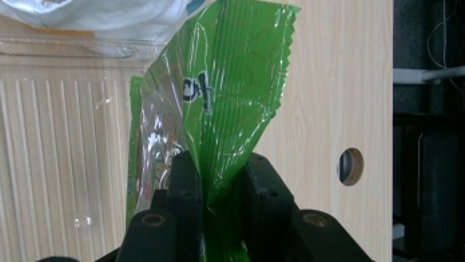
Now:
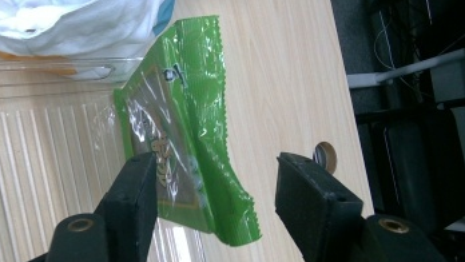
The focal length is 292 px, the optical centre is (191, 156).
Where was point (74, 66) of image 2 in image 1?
[96, 39]
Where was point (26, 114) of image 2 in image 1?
[41, 85]
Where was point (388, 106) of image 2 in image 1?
[428, 107]
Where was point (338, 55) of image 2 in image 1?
[388, 54]
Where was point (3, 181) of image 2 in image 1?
[12, 152]
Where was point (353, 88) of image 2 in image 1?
[393, 84]
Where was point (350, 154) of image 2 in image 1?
[379, 164]
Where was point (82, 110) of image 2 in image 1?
[100, 86]
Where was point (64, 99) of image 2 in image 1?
[83, 73]
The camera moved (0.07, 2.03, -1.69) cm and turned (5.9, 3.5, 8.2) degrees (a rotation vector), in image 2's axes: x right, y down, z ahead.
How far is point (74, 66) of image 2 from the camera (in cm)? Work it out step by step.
In image 1: (96, 39)
Lens distortion: small
Corrected for the turn = (96, 39) rotated by (-5.9, -3.5, -8.2) degrees = (66, 86)
Shift in y = 86 - 66 = 20 px
Pixels from centre = 86 - 156 = -70 px
Depth = (focal length * move down - pixels from centre * move ahead) / shift = (292 * 2.03 - (-70) * (-1.69)) / 20 = (592.76 - 118.3) / 20 = 474.46 / 20 = 23.7 cm
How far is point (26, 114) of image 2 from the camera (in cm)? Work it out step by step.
In image 1: (41, 85)
Lens distortion: small
Corrected for the turn = (41, 85) rotated by (-5.9, -3.5, -8.2) degrees = (14, 138)
Shift in y = 138 - 114 = 24 px
Pixels from centre = 138 - 156 = -18 px
Depth = (focal length * move down - pixels from centre * move ahead) / shift = (292 * 2.03 - (-18) * (-1.69)) / 24 = (592.76 - 30.42) / 24 = 562.34 / 24 = 23.4 cm
